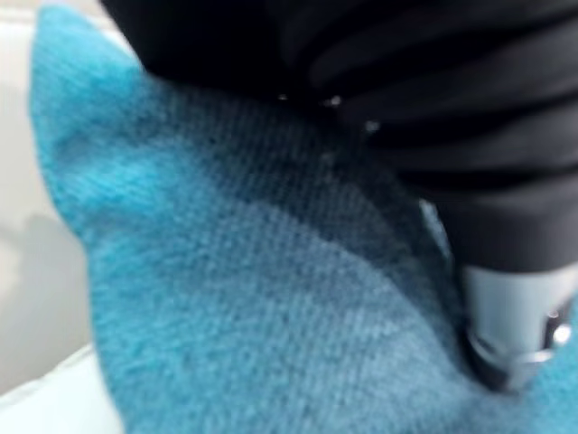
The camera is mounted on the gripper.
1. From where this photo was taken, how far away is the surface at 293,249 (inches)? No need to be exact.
3 inches, roughly.
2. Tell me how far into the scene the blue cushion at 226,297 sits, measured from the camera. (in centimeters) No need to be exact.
The blue cushion at 226,297 sits about 7 centimeters away.
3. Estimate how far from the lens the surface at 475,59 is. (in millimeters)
It's roughly 36 millimeters from the lens.
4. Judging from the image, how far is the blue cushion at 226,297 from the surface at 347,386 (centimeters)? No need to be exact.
The distance is about 4 centimeters.
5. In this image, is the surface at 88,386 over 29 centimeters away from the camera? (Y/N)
N.
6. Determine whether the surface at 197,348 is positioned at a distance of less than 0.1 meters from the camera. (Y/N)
Y.
